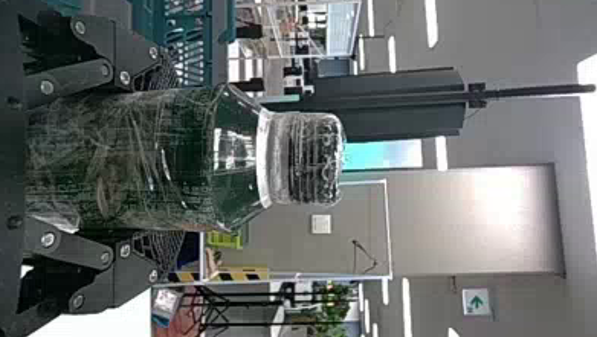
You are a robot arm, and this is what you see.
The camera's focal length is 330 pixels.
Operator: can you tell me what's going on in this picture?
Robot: a black gripper is holding a clear bottle in a bright indoor room, and the view is turned on its side.
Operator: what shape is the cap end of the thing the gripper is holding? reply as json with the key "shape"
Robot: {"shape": "cylinder"}
Operator: Quick one: depth of the crate located at x=182, y=26? Use metres.
Robot: 0.61
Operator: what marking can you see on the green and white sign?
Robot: it has an arrow on it.
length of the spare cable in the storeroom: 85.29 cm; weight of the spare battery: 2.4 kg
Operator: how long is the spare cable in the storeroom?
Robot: the spare cable is 85.29 cm long.
